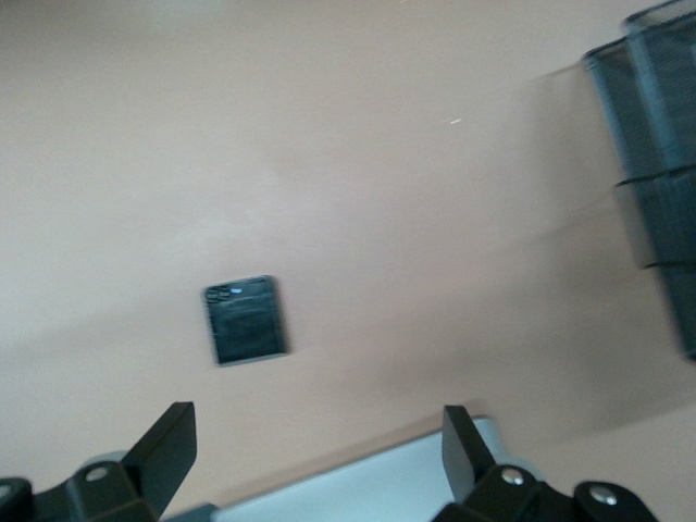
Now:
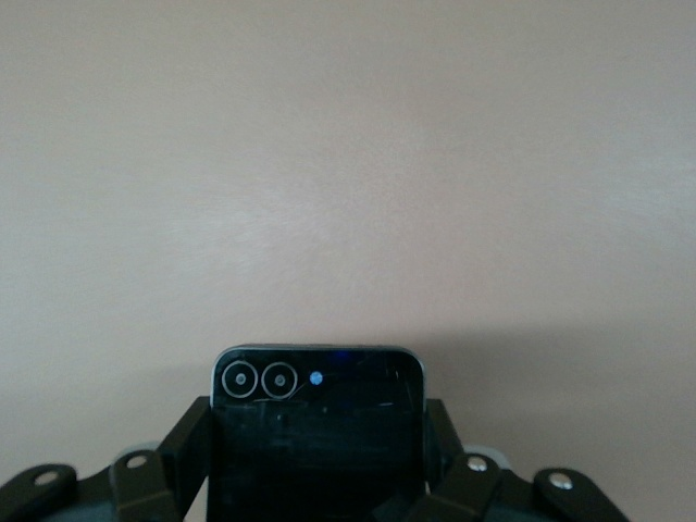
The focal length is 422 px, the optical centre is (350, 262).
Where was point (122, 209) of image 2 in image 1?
[129, 243]
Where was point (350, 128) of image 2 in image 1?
[237, 179]
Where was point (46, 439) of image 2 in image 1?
[118, 363]
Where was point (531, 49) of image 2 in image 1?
[325, 116]
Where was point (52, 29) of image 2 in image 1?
[72, 154]
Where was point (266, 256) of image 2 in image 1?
[207, 253]
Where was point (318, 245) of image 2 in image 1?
[231, 243]
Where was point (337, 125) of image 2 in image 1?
[230, 178]
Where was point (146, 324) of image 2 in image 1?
[154, 299]
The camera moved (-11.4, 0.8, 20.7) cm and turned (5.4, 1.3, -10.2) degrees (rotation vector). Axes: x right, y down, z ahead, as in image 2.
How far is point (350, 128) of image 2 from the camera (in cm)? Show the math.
In image 1: (237, 179)
Lens distortion: small
With the camera's turn undone = (237, 179) rotated by (-5.4, -1.3, 10.2) degrees = (241, 200)
Parallax in x = 241 - 350 = -109 px
Pixels from centre = 241 - 350 = -109 px
Depth = (focal length * move right - pixels from centre * move ahead) / parallax = (422 * (-11.4) - (-109) * 20.7) / (-109) = (-4810.8 - (-2256.3)) / (-109) = -2554.5 / (-109) = 23.4 cm
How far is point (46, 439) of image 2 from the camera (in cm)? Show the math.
In image 1: (118, 363)
Lens distortion: small
With the camera's turn undone = (118, 363) rotated by (-5.4, -1.3, 10.2) degrees = (81, 362)
Parallax in y = 362 - 439 = -77 px
Pixels from centre = 362 - 262 = 100 px
Depth = (focal length * move down - pixels from centre * move ahead) / parallax = (422 * 0.8 - 100 * 20.7) / (-77) = (337.6 - 2070) / (-77) = -1732.4 / (-77) = 22.5 cm
